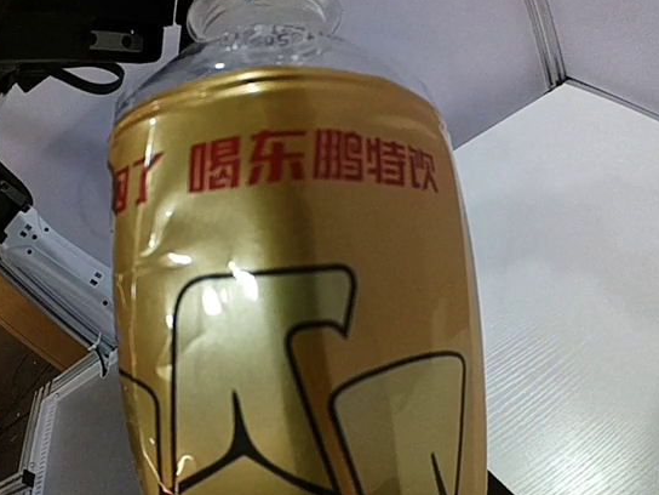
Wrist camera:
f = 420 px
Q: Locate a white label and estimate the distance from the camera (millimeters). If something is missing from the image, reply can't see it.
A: can't see it
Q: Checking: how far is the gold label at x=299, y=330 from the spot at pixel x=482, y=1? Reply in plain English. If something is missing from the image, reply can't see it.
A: A straight line from the gold label at x=299, y=330 to the spot at pixel x=482, y=1 would be 759 mm long.
